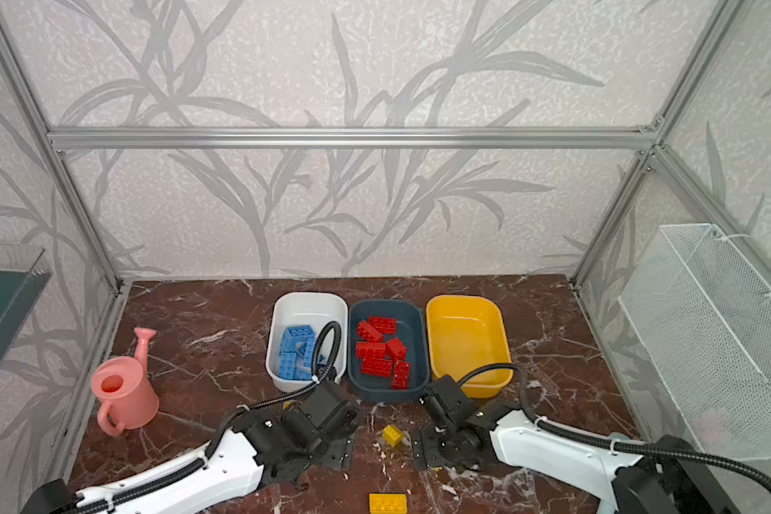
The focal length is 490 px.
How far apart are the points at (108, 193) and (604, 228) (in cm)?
112.1
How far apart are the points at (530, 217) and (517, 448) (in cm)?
71.8
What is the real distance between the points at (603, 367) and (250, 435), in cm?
86.4
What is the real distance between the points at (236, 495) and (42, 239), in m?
0.745
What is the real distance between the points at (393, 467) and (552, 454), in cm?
40.6
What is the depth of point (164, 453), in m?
0.943
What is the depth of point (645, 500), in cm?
45.1
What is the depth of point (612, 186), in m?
1.072
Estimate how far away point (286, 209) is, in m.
1.117
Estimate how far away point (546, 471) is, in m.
0.580
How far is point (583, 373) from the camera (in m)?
1.061
